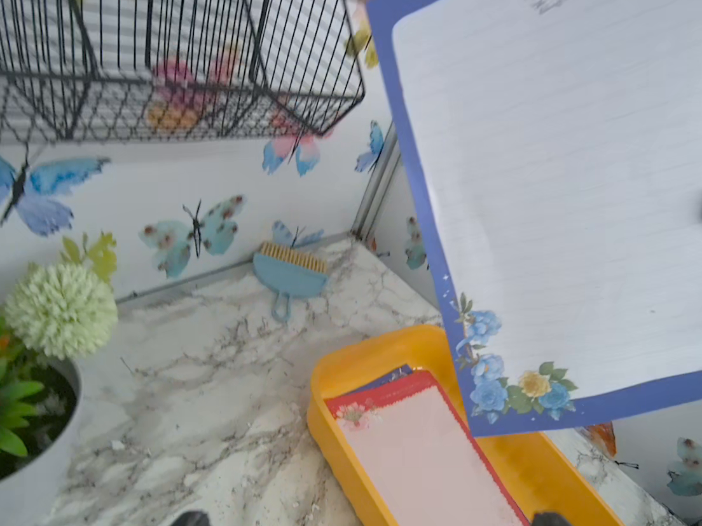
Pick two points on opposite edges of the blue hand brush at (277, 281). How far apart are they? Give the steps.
Physical span ≈ 9.3 cm
Edges: (255, 274), (316, 295)
Span in the image = √((316 − 255)² + (295 − 274)²) = 65 px
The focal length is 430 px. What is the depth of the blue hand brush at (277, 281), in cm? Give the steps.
Depth = focal length × physical span ÷ span in the image = 430 × 9.3 ÷ 65 = 61.5 cm
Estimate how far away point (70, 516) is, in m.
0.34
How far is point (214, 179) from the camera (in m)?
0.54
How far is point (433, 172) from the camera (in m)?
0.23
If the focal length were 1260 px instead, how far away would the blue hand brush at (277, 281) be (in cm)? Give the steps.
Depth = focal length × physical span ÷ span in the image = 1260 × 9.3 ÷ 65 = 180.3 cm
